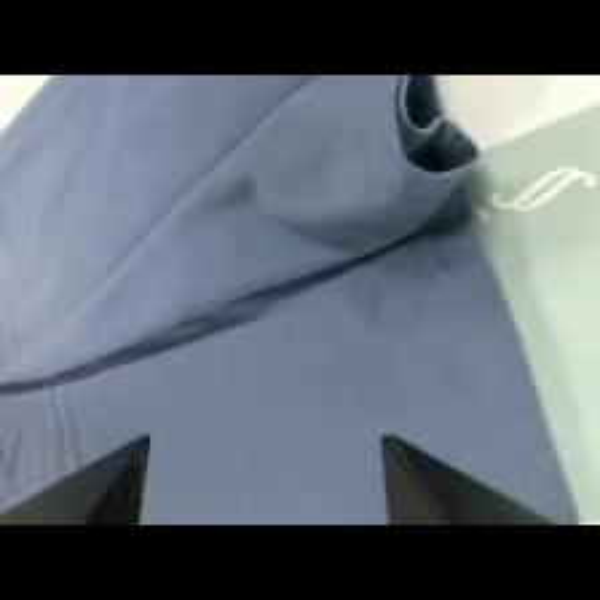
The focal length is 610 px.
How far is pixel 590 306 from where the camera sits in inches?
7.74

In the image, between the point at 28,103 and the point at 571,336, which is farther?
the point at 28,103

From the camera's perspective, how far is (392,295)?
246mm

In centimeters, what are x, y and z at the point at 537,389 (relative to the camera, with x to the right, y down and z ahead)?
(9.7, 2.0, 21.5)

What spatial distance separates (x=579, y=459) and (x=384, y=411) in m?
0.076

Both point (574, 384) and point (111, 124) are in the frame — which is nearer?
point (574, 384)

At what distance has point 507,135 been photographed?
20.1 cm

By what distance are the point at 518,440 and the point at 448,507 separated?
0.094m

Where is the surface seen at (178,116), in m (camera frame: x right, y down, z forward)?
(-0.040, -0.106, 0.301)

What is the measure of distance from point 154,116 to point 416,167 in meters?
0.154

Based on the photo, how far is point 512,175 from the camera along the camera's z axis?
202 millimetres

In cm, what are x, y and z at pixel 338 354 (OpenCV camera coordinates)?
(3.5, 1.0, 27.1)

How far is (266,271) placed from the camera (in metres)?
0.284

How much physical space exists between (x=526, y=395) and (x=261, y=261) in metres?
0.128

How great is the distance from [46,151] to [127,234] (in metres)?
0.090

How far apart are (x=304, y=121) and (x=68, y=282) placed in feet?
0.729

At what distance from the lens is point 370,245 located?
0.245m

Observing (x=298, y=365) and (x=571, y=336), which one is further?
(x=298, y=365)

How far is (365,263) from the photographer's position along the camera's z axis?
0.824ft

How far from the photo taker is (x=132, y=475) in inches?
6.83

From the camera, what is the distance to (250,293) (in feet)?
0.968
